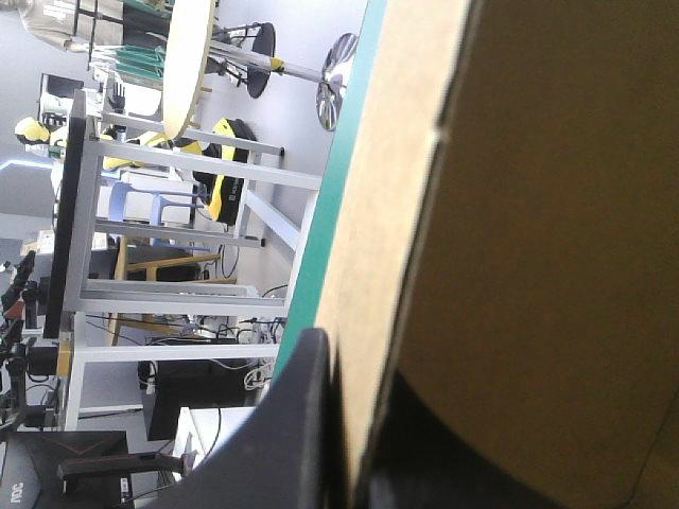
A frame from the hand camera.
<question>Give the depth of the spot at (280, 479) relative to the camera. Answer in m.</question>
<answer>0.06</answer>
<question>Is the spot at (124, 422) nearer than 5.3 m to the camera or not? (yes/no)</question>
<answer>Yes</answer>
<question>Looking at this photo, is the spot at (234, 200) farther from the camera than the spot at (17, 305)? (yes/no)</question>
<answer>Yes</answer>
